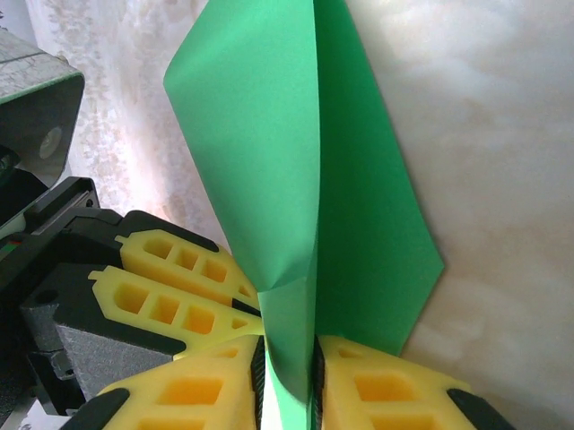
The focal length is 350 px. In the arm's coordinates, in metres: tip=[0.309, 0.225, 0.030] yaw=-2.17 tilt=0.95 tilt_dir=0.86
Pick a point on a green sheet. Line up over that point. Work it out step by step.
Green sheet: at (272, 89)
Where the gripper would land: (299, 346)
Offset right in the image ≈ -0.025 m
Offset up in the image ≈ 0.065 m
Image right, in the arm's axes = (cos(yaw), sin(yaw)) = (cos(-2.17), sin(-2.17)) = (-0.564, -0.826)
Image up, in the arm's axes = (-sin(yaw), cos(yaw)) = (0.826, -0.564)
Move = offset right × image right + offset up × image up = -0.025 × (-0.564, -0.826) + 0.065 × (0.826, -0.564) = (0.068, -0.016) m
Target = tip + move = (0.309, 0.225) + (0.068, -0.016) = (0.377, 0.209) m
Distance to move = √(0.068² + (-0.016)²) = 0.070 m
Lined up to begin with (within 0.02 m)? 0.070 ≥ 0.02, so no
